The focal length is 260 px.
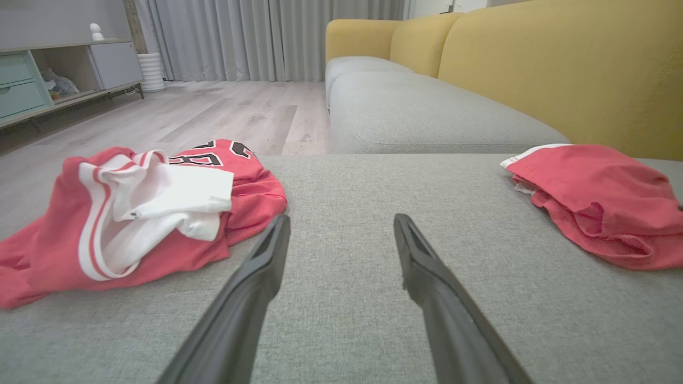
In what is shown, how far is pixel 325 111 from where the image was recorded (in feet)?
6.799

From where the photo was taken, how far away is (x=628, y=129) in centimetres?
54.9

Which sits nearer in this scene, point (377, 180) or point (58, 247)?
point (58, 247)

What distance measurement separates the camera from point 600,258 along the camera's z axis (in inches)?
7.91

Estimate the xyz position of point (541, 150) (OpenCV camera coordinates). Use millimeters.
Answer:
(229, -62, 294)

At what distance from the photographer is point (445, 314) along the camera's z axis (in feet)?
0.216

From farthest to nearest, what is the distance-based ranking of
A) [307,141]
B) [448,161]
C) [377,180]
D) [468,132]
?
1. [307,141]
2. [468,132]
3. [448,161]
4. [377,180]

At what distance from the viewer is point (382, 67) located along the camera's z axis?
5.413ft

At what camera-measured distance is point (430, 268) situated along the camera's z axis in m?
0.077

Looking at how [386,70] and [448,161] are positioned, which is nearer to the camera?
[448,161]

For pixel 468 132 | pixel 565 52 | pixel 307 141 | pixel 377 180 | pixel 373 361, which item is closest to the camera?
pixel 373 361

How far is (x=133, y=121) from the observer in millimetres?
1783

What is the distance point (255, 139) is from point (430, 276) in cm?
159.0

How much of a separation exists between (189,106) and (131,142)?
2.758ft

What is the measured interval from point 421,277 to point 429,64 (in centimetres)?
177.5

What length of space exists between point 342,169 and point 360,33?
262.1 centimetres

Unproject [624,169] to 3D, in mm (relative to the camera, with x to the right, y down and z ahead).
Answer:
(270, -32, 236)

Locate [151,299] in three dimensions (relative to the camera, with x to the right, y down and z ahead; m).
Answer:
(-0.130, 0.066, 0.174)

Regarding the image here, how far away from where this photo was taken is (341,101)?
0.957m

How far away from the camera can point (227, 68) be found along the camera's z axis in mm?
3260

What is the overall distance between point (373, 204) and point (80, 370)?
0.240m

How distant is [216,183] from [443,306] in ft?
0.632

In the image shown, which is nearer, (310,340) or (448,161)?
(310,340)
